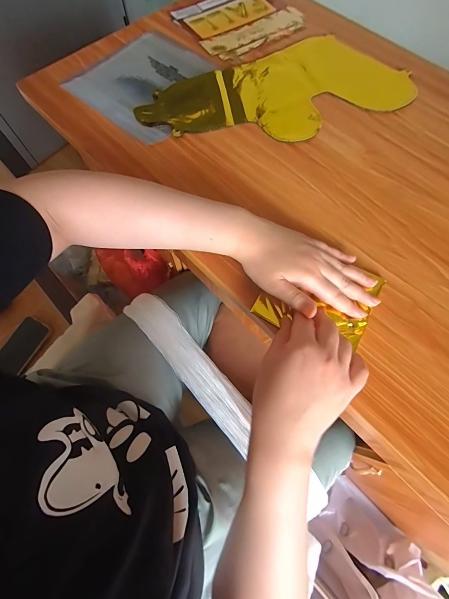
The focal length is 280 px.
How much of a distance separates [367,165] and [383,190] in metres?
0.05

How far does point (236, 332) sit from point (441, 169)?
17.23 inches

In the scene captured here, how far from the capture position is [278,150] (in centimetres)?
41.7

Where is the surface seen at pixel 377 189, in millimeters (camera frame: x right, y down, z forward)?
(211, -152, 393)

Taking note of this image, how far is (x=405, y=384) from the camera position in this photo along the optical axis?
1.005 ft

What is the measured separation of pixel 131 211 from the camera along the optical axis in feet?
0.99

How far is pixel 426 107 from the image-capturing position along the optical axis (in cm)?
45.1

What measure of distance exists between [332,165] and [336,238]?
4.55 inches

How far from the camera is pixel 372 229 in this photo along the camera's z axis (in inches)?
14.71

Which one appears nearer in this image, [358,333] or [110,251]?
[358,333]

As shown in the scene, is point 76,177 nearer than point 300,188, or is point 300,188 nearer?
point 76,177

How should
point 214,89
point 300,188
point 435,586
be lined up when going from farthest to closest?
point 435,586, point 214,89, point 300,188

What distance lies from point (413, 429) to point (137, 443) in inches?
12.85

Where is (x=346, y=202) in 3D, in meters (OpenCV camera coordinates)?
(0.165, -0.132, 0.387)

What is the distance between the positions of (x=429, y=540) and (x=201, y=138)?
93.9 cm

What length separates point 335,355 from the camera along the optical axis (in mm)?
258

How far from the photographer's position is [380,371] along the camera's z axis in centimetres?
31.0

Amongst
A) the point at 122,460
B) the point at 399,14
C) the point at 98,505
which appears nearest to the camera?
the point at 98,505

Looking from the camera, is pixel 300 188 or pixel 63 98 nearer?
pixel 300 188

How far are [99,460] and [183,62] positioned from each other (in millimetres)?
611

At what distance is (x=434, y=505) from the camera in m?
0.40

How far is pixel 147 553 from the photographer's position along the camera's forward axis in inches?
10.15

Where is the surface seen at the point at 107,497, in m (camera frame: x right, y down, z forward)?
(-0.110, 0.187, 0.268)
